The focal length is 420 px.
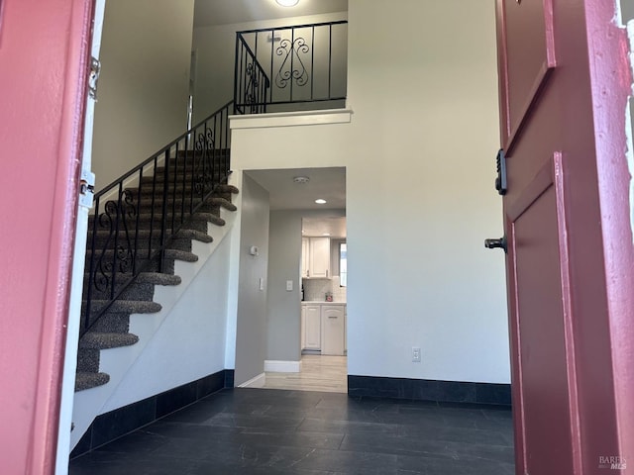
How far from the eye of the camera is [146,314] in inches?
99.9

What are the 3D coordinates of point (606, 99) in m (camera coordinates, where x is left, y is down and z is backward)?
(-0.37, -0.18, -0.53)

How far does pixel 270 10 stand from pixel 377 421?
5.29m

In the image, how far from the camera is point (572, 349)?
63 centimetres

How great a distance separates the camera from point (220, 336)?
12.0ft

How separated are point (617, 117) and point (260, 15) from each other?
615 cm

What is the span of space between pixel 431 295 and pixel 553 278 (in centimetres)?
283

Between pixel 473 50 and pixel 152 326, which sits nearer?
pixel 152 326

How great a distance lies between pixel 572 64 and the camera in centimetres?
61

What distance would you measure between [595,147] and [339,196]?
431cm

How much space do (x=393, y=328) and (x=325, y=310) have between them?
13.8ft

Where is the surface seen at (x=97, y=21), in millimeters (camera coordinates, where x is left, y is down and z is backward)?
(380, -375, -719)

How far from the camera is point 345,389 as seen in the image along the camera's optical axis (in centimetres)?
421

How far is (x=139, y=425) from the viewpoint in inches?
98.7

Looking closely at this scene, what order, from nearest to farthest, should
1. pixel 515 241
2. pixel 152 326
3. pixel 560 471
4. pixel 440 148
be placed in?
1. pixel 560 471
2. pixel 515 241
3. pixel 152 326
4. pixel 440 148

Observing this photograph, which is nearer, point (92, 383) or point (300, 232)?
point (92, 383)

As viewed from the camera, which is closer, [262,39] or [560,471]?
[560,471]

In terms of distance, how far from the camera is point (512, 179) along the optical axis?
3.42 ft

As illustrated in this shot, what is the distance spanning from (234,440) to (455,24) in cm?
377

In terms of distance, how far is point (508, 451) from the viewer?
2203mm

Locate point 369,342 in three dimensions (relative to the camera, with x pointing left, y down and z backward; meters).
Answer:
(-0.45, 0.89, -3.49)

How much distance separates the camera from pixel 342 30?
5.97 metres

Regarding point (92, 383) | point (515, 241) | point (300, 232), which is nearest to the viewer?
point (515, 241)
